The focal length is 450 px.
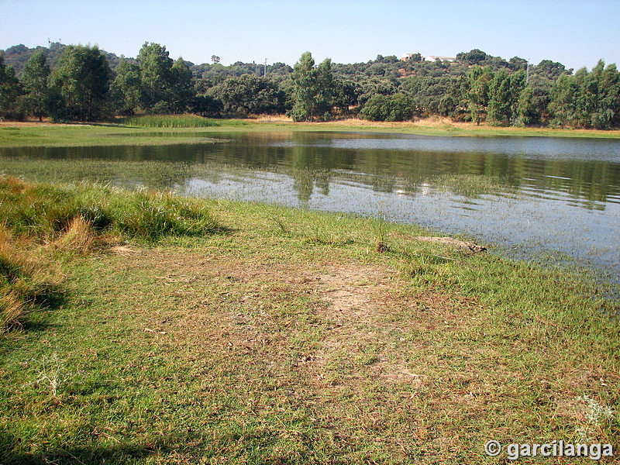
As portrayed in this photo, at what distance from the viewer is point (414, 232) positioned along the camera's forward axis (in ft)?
33.4

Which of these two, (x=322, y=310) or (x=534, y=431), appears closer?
(x=534, y=431)

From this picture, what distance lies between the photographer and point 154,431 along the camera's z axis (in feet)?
10.8

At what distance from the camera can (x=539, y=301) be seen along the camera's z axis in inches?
245

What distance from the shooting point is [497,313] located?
5699mm

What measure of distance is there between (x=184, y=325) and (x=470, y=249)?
6050mm

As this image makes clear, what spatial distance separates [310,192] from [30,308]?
39.7 feet

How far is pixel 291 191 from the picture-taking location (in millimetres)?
16469

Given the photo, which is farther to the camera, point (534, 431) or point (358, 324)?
point (358, 324)

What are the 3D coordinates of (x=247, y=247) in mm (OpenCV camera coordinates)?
(-1137, 275, 8125)

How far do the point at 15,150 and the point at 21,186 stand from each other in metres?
21.3

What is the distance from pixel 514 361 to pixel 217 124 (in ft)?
220

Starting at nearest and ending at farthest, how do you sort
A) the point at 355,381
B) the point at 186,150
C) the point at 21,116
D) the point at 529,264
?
the point at 355,381, the point at 529,264, the point at 186,150, the point at 21,116

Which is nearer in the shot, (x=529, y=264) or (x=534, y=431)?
(x=534, y=431)

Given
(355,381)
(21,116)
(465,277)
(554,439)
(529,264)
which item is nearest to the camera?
(554,439)

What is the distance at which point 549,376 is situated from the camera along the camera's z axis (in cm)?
429

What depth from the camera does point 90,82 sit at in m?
58.7

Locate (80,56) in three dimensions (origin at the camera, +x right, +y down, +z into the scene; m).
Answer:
(-29.63, -22.63, 57.50)

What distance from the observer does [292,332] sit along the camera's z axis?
4.92m

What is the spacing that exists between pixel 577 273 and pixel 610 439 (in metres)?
5.26

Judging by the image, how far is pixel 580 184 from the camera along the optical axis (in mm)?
20203

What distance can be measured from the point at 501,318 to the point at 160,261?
5.06 metres

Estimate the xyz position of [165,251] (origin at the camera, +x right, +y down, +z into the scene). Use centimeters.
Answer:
(-249, 33, 768)
